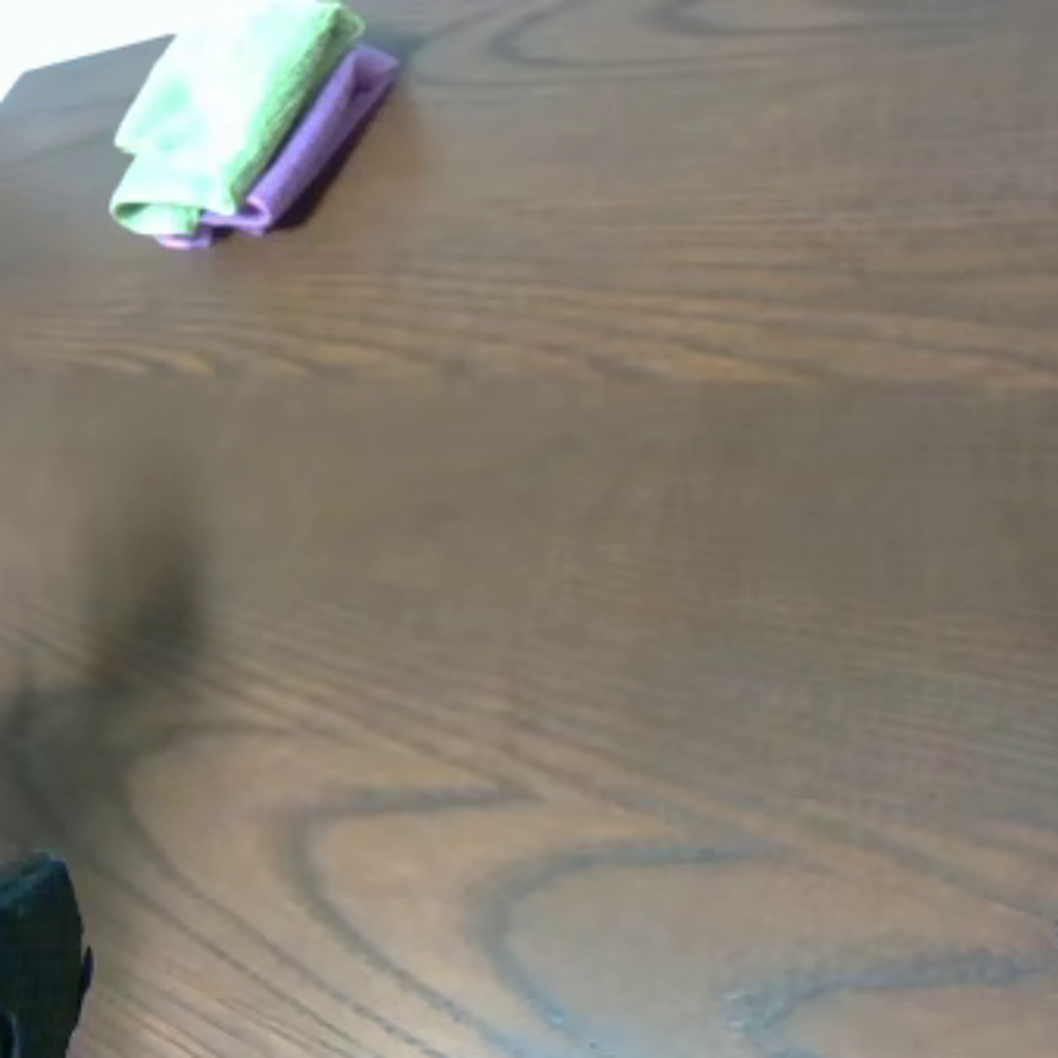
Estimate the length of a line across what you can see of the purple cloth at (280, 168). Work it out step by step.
Actual size ≈ 16.8 cm
Edge pixels: (202, 244), (393, 60)
Size in pixels = sqrt((393 - 202)^2 + (244 - 60)^2) = 265 px
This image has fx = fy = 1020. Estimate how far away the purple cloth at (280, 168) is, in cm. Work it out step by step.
Distance from the camera = focal length * actual size / size in pixels = 1020 * 16.8 / 265 = 64.7 cm
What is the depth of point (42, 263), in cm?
73.3
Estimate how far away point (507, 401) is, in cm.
45.8
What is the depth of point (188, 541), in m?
0.507
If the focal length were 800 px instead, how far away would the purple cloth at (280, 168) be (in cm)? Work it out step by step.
Distance from the camera = focal length * actual size / size in pixels = 800 * 16.8 / 265 = 50.7 cm
